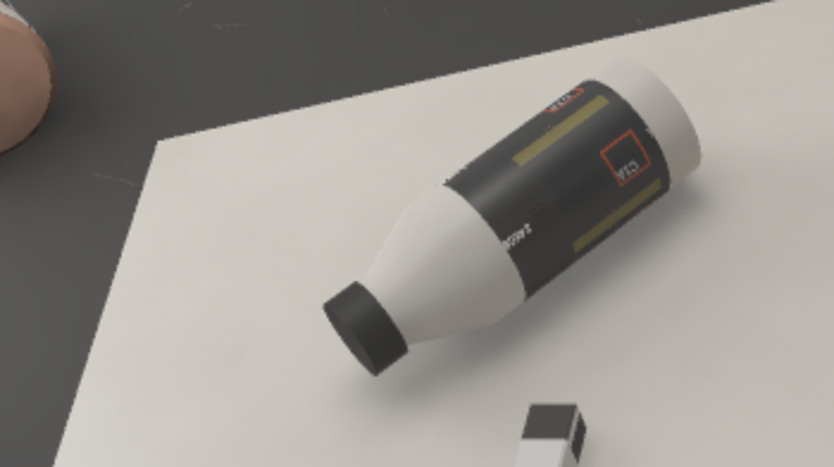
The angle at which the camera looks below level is 39 degrees.
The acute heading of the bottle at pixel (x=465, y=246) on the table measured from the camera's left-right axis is 33 degrees.
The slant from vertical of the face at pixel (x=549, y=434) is 90 degrees.
